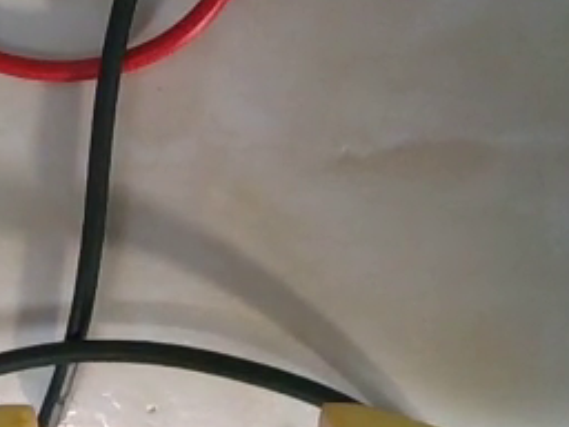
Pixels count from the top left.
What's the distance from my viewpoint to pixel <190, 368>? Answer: around 0.130 m
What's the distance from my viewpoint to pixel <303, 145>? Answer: around 0.125 m
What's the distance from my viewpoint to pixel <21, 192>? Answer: around 0.131 m
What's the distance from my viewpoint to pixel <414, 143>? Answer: around 0.123 m
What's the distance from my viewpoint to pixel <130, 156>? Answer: around 0.128 m
